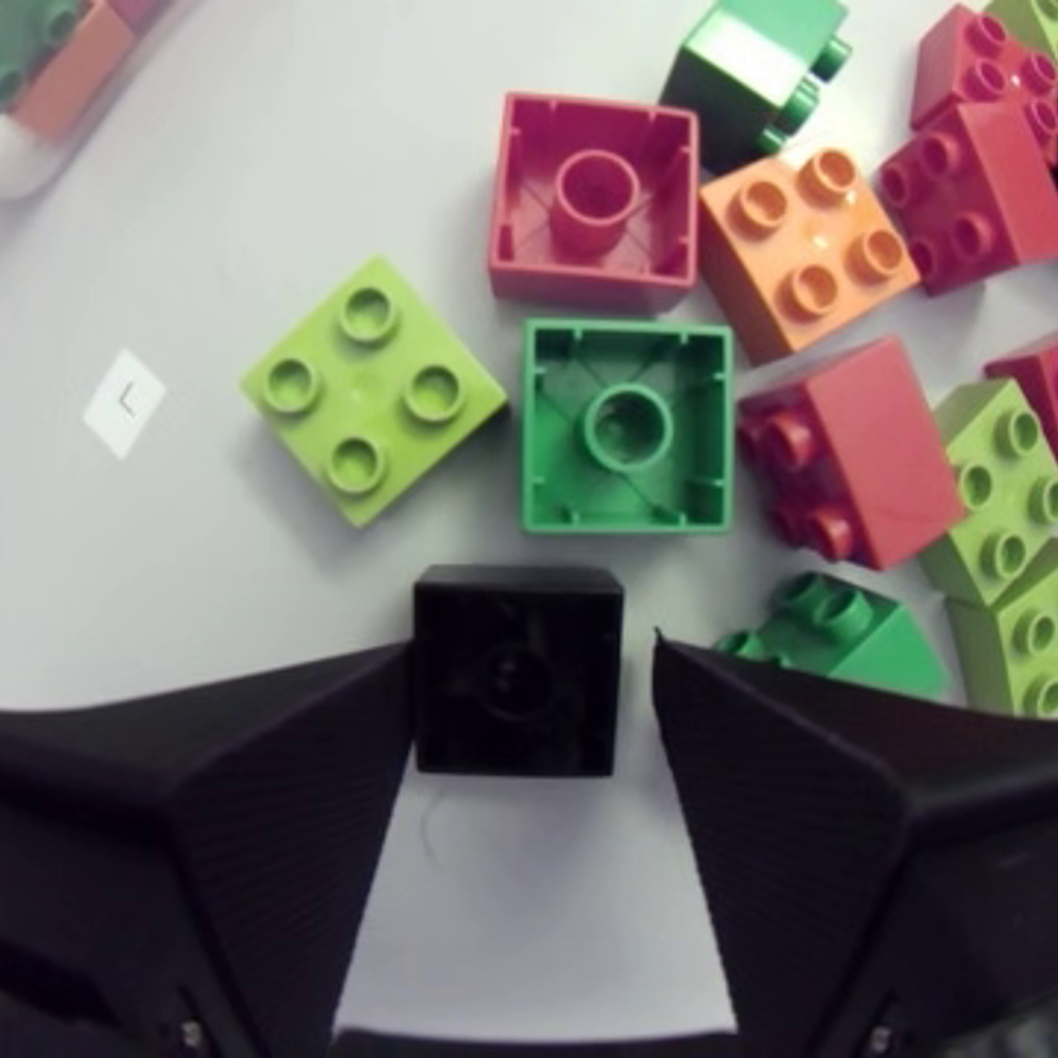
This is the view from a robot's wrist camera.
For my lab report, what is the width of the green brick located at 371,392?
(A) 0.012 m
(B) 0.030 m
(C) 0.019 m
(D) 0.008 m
B

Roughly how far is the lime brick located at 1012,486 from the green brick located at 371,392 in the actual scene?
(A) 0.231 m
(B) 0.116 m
B

